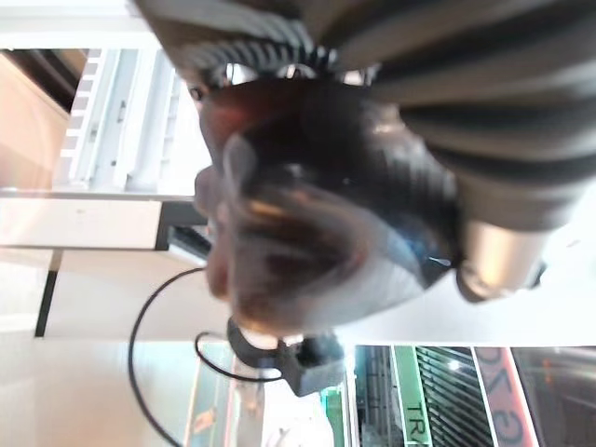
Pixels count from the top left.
The estimated depth of pixel (x=280, y=175) from the camera is 6.6 cm.
The estimated depth of pixel (x=207, y=212) from the camera is 8.6 cm.
Pixel (x=441, y=191) lies at roughly 7.6 cm from the camera.
Pixel (x=286, y=293) lies at roughly 7.2 cm from the camera.
